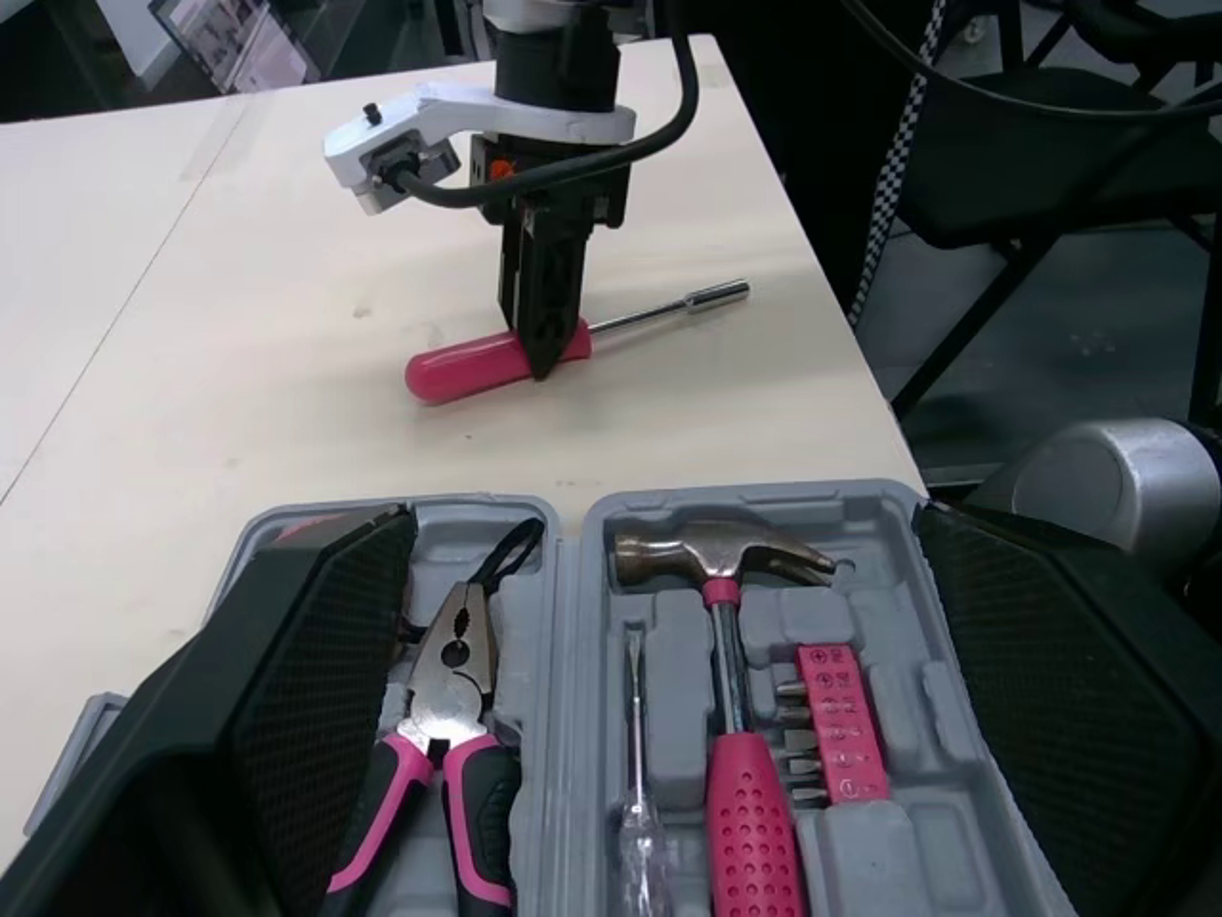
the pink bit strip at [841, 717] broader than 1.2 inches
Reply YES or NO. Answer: NO
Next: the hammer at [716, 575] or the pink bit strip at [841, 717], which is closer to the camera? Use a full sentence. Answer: Of the two, the hammer at [716, 575] and the pink bit strip at [841, 717], the one nearest the camera is the pink bit strip.
